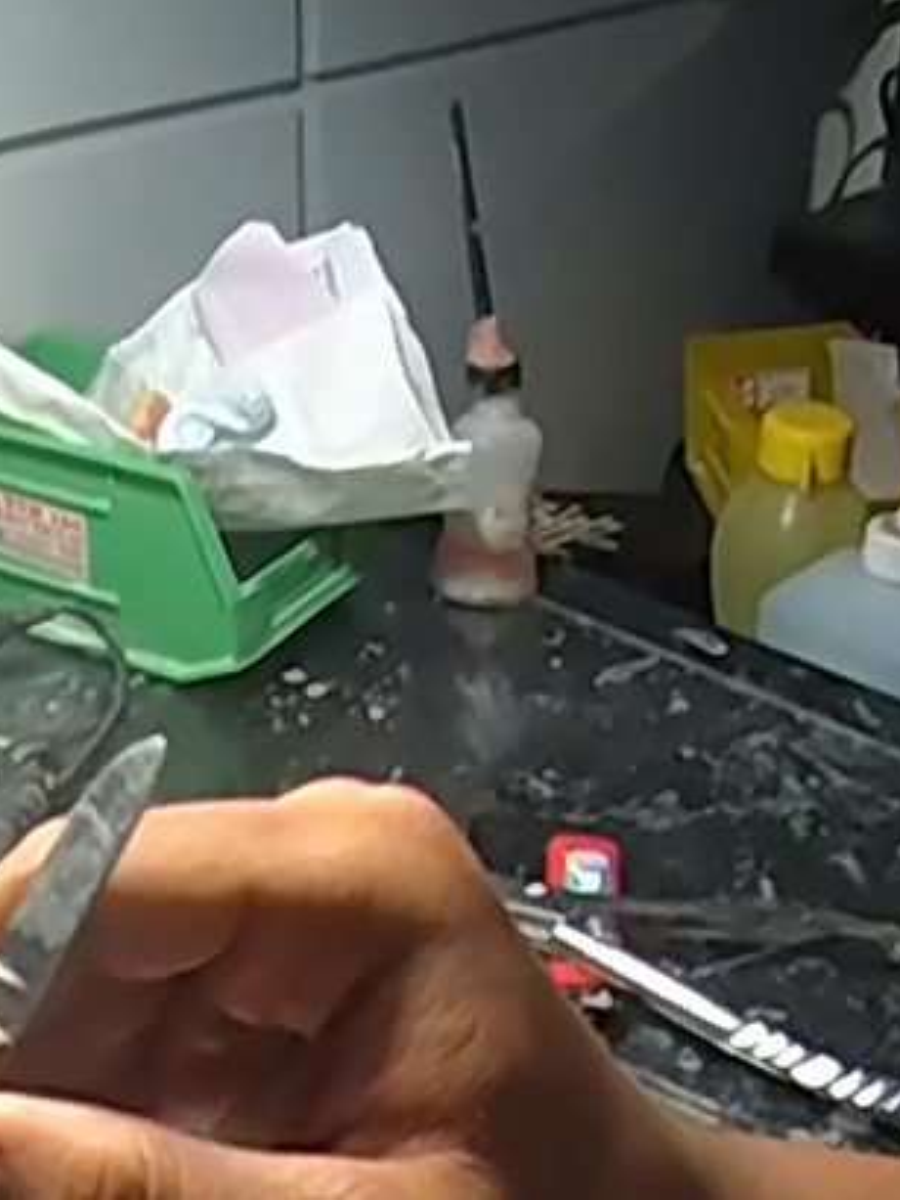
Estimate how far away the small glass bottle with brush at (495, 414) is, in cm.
67.1
